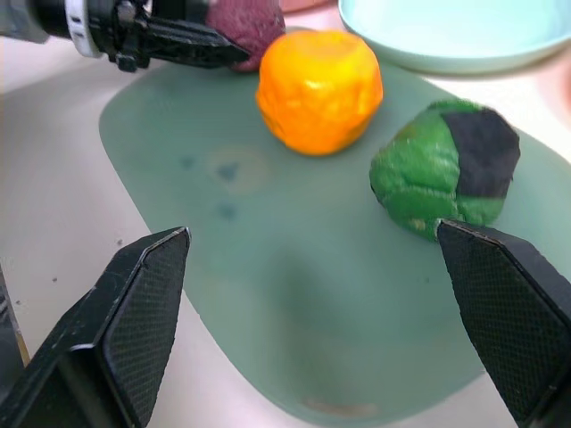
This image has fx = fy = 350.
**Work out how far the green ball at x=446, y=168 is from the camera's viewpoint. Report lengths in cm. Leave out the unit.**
14.2

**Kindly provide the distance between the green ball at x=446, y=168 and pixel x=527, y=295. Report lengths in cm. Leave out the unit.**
8.7

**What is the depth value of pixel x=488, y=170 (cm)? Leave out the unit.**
14.3

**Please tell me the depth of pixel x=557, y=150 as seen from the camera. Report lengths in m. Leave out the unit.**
0.191

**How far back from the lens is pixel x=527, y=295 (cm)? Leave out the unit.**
6.5

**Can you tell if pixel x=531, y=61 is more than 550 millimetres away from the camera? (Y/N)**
N

